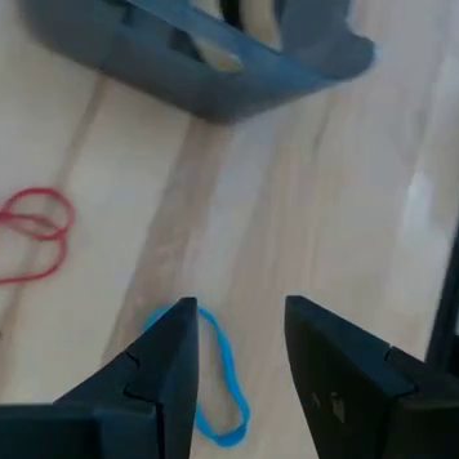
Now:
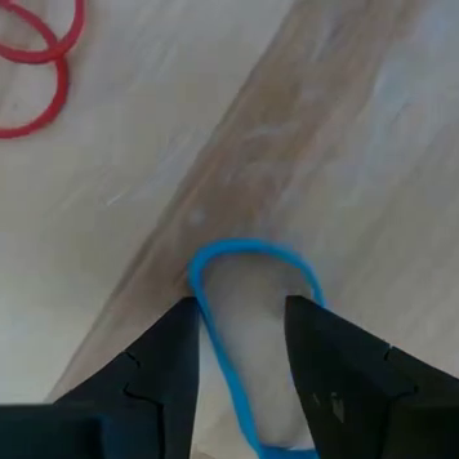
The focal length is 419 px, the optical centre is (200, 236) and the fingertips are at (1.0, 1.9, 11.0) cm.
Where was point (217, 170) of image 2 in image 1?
[145, 273]
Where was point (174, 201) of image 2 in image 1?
[127, 294]
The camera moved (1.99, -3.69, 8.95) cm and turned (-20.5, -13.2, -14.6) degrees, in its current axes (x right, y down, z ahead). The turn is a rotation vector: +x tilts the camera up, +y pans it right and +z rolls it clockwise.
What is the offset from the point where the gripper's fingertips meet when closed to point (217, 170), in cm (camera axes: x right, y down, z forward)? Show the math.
In image 1: (145, 273)
Lens distortion: small
Without the rotation = (145, 273) rotated by (20.5, 13.2, 14.6) degrees = (254, 118)
Parallax in y = 118 - 170 = -52 px
Pixels from centre = 118 - 236 = -118 px
Depth = (focal length * move down - pixels from centre * move ahead) / parallax = (419 * (-3.69) - (-118) * 8.95) / (-52) = (-1546.11 - (-1056.1)) / (-52) = -490.01 / (-52) = 9.4 cm
Right of the camera = (x - centre x) * depth / focal length = (217 - 200) * 9.4 / 419 = 0.4 cm
Down from the camera = (y - centre y) * depth / focal length = (170 - 236) * 9.4 / 419 = -1.5 cm
From the fingertips = (right, down, depth) - fingertips = (0.4, -1.5, 9.4) - (1.0, 1.9, 11.0) = (-0.6, -3.4, -1.6) cm
Between the fingers? no
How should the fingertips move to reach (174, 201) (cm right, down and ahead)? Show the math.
In image 1: (127, 294)
Lens distortion: small
Without the rotation = (127, 294) rotated by (20.5, 13.2, 14.6) degrees = (231, 135)
Parallax in y = 135 - 201 = -66 px
Pixels from centre = 135 - 236 = -101 px
Depth = (focal length * move down - pixels from centre * move ahead) / parallax = (419 * (-3.69) - (-101) * 8.95) / (-66) = (-1546.11 - (-903.95)) / (-66) = -642.16 / (-66) = 9.7 cm
Right of the camera = (x - centre x) * depth / focal length = (174 - 200) * 9.7 / 419 = -0.6 cm
Down from the camera = (y - centre y) * depth / focal length = (201 - 236) * 9.7 / 419 = -0.8 cm
From the fingertips = (right, down, depth) - fingertips = (-0.6, -0.8, 9.7) - (1.0, 1.9, 11.0) = (-1.6, -2.7, -1.3) cm
Between the fingers? no
